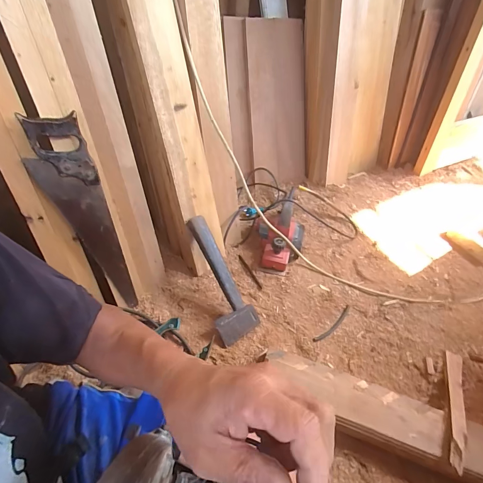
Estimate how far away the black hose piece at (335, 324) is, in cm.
86.8
